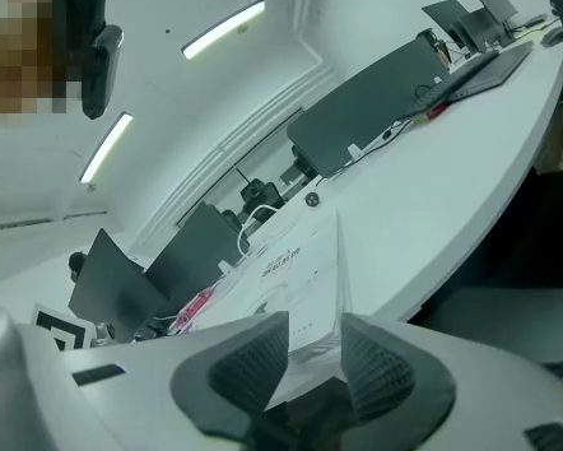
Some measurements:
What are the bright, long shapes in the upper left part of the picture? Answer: They are lit ceiling lights.
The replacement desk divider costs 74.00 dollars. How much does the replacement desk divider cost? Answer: It costs 74.00 dollars.
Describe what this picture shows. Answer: A tilted view from a gripper shows an office with a long white desk, dark divider panels, keyboards, cables and ceiling lights.
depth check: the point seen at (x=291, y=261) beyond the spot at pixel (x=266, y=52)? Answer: No.
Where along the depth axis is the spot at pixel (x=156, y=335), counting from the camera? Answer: 2.6 feet.
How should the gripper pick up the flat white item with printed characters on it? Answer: Grip it gently by an edge and keep it level so it doesn't bend or crease.
